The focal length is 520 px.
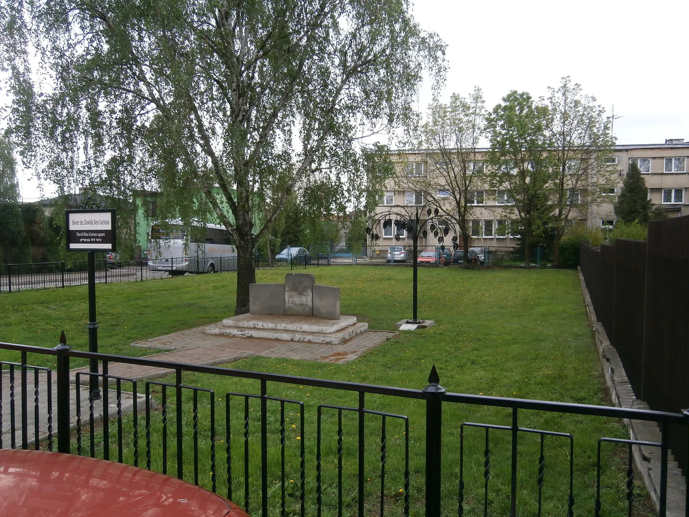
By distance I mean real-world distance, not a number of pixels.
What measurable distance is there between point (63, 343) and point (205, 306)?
43.6 feet

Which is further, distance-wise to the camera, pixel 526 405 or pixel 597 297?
pixel 597 297

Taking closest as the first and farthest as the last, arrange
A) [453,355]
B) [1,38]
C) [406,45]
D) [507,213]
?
[453,355] → [1,38] → [406,45] → [507,213]

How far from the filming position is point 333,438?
5.25 metres

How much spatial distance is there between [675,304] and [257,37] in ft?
37.3

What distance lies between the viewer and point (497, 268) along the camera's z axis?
33.4 m

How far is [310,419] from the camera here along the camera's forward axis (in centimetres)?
579

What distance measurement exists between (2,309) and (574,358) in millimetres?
15068

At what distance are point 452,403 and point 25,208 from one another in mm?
34754

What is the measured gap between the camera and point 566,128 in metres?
31.5

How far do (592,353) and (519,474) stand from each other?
5944 millimetres

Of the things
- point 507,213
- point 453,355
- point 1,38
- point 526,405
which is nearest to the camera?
point 526,405

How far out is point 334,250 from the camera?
42.7 metres

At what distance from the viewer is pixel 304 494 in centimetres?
406

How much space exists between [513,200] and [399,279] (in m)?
11.8

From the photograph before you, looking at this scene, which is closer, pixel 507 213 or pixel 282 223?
pixel 282 223

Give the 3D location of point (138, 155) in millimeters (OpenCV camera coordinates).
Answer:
(-4849, -2431, 12234)

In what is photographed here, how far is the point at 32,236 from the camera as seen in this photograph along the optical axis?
109 feet

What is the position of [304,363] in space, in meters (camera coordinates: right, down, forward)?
(-0.68, 1.80, 8.88)

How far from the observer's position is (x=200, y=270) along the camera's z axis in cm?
3269

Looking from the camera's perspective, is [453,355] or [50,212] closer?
[453,355]

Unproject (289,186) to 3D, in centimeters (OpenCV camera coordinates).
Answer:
(-139, -183, 1317)

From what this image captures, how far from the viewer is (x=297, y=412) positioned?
6.16m
